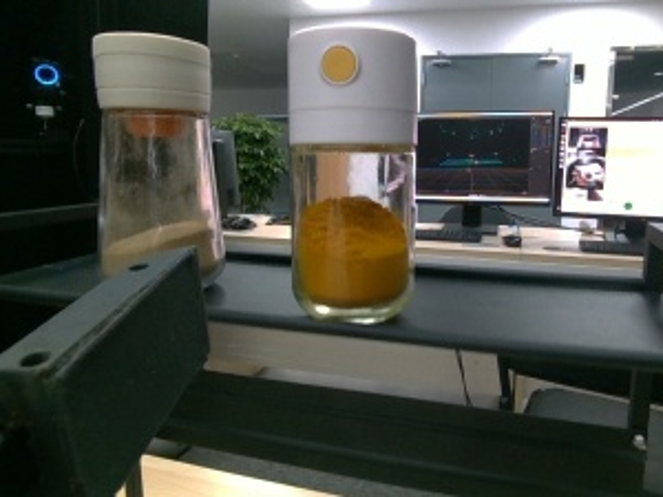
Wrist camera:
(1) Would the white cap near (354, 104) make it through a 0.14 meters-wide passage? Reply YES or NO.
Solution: YES
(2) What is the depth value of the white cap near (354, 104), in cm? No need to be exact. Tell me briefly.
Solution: Along the camera's viewing axis, the white cap near (354, 104) is 21 centimeters out.
